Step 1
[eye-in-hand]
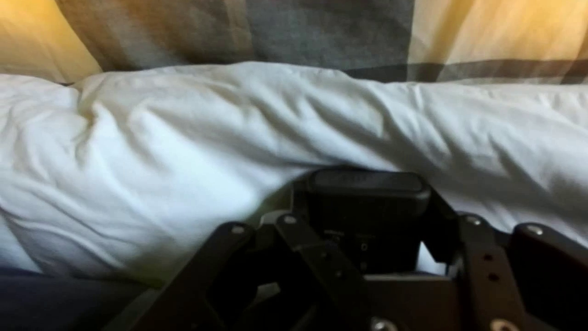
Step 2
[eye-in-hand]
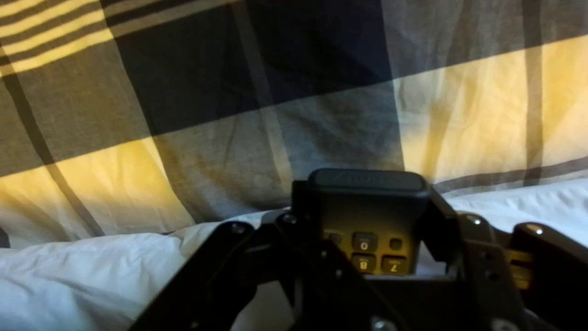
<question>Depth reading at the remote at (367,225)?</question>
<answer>14.9 centimetres</answer>
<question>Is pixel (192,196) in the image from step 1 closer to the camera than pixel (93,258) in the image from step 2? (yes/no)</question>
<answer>yes</answer>
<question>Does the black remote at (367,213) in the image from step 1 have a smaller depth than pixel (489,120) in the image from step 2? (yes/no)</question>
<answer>yes</answer>
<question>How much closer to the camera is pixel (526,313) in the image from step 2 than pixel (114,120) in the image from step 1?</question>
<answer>6.8 centimetres</answer>
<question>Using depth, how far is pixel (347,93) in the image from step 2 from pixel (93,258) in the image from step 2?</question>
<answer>19.2 centimetres</answer>
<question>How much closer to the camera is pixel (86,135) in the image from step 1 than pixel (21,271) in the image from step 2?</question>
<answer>7.4 centimetres</answer>
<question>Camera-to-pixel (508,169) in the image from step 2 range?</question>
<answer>21.5 centimetres</answer>
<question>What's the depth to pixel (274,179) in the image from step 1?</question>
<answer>15.1 centimetres</answer>
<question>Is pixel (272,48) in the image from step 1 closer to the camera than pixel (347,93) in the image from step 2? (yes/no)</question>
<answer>yes</answer>
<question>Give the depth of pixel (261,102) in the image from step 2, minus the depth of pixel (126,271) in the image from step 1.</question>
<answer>5.9 centimetres</answer>
